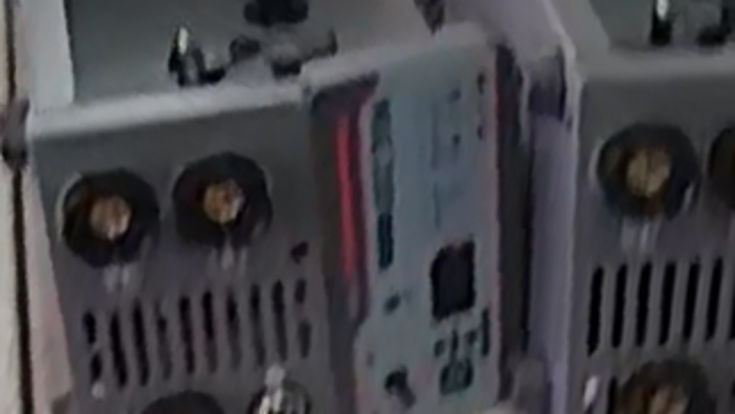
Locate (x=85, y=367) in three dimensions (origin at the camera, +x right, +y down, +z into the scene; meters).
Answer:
(-0.099, 0.056, 0.616)

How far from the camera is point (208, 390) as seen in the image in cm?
63.3

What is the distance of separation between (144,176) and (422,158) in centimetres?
9.7

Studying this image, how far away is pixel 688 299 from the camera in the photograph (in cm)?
61.4

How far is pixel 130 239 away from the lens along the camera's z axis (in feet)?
1.89

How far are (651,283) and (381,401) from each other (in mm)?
115

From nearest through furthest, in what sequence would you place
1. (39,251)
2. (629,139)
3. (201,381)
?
(629,139), (201,381), (39,251)

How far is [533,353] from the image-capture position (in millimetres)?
649

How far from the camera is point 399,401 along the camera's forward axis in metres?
0.65

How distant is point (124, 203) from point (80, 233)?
1.7 centimetres

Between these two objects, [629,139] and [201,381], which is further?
[201,381]

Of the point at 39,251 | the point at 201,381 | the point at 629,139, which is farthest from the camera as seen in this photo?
the point at 39,251

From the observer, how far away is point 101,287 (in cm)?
58.6

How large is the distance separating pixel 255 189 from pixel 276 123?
23 millimetres

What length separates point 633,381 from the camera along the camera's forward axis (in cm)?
62.5

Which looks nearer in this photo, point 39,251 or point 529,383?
point 529,383

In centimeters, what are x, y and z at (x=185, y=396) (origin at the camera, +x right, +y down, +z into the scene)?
(-6.5, 6.8, 63.0)

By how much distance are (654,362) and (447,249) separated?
84mm

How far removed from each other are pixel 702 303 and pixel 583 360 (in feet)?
0.15

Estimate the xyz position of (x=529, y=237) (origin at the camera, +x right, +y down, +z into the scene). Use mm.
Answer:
(58, 11, 634)

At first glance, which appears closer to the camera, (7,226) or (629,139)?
(629,139)

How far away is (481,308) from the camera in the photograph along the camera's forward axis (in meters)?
0.66

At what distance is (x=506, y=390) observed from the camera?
2.230 feet
